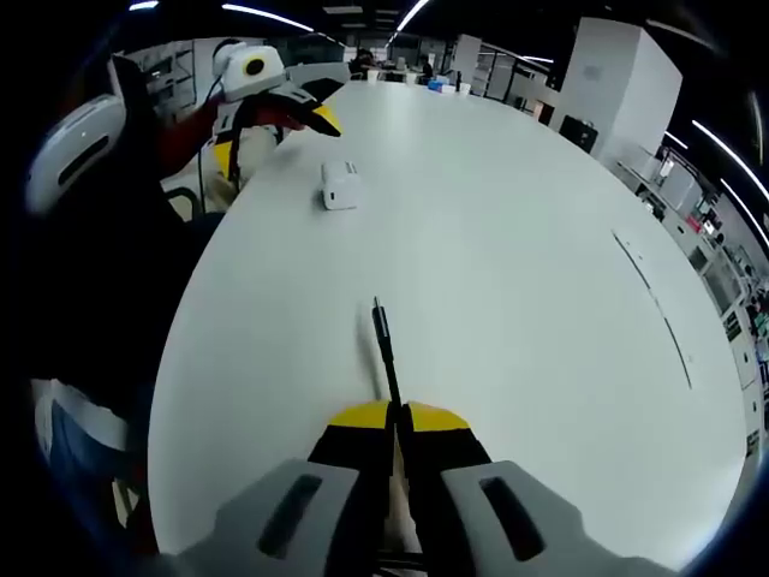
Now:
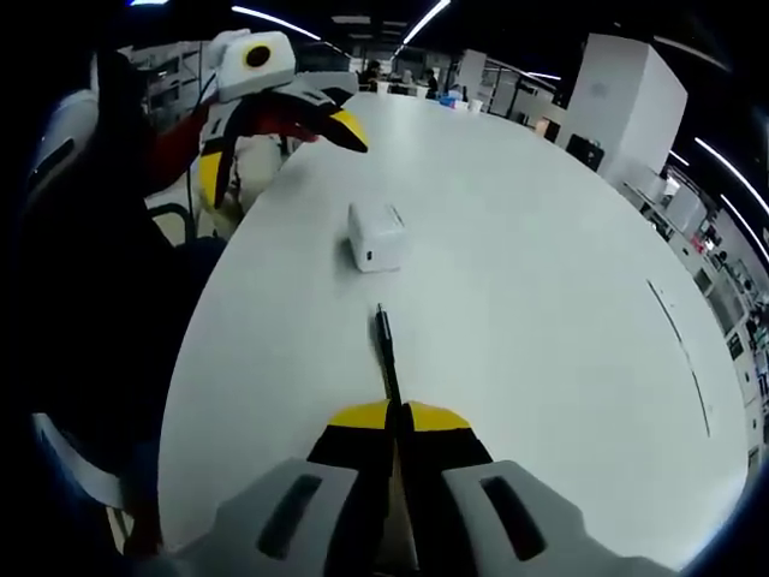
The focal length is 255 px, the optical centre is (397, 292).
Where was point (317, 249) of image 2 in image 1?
[298, 202]
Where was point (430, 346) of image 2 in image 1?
[368, 255]
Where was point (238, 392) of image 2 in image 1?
[235, 286]
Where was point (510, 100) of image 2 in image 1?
[506, 84]
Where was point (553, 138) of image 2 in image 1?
[547, 121]
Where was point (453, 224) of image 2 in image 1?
[406, 182]
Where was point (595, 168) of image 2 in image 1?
[588, 150]
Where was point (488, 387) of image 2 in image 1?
[410, 282]
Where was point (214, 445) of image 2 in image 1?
[212, 321]
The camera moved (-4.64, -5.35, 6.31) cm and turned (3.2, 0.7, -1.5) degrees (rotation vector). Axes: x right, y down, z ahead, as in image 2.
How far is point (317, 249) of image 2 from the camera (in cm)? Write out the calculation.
Match in image 1: (298, 202)
Lens distortion: too large to triangulate
Estimated depth: about 19.5 cm
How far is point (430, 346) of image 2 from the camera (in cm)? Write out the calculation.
Match in image 1: (368, 255)
Lens distortion: small
With the camera's turn undone = (368, 255) rotated by (-3.2, -0.7, 1.5) degrees = (366, 269)
Shift in y = 269 - 346 = -77 px
Pixels from centre = 269 - 292 = -23 px
Depth = (focal length * move down - pixels from centre * move ahead) / shift = (255 * (-5.35) - (-23) * 6.31) / (-77) = (-1364.25 - (-145.13)) / (-77) = -1219.12 / (-77) = 15.8 cm
